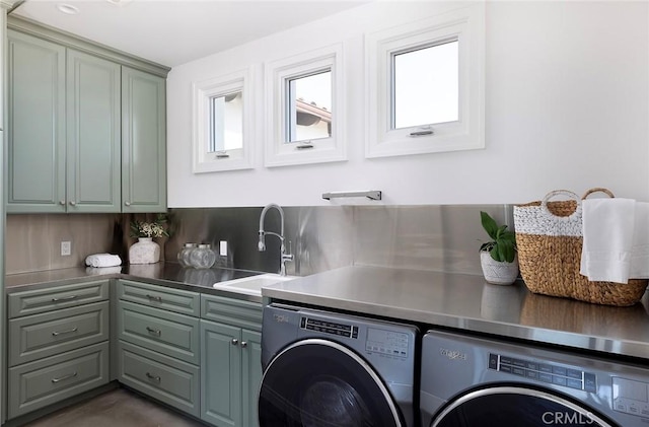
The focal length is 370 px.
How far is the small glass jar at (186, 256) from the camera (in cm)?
287.3
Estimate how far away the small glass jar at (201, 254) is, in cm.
281.1
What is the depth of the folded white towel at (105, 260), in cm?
292.0
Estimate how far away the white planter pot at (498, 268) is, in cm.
168.8
